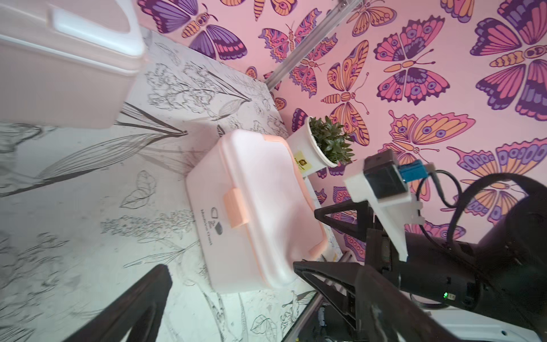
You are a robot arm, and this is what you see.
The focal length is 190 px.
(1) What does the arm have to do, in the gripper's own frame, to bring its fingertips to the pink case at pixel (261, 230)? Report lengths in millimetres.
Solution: left 4; down 85; forward 117
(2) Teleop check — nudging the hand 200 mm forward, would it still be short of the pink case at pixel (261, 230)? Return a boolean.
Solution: False
